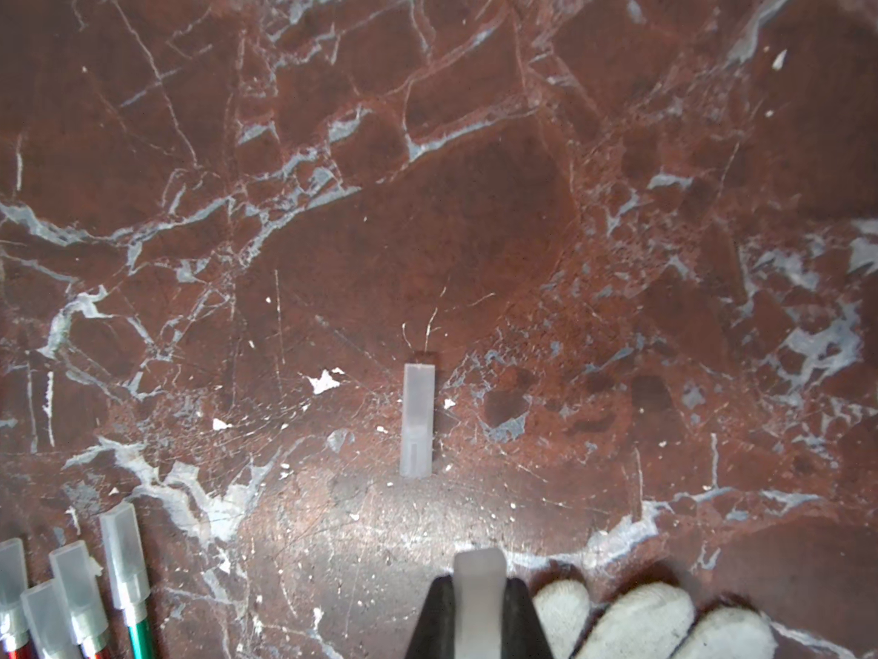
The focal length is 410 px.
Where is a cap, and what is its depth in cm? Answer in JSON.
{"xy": [5, 567], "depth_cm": 18.4}
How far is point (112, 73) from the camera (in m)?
0.159
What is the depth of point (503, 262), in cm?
15.5
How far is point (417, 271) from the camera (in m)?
0.158
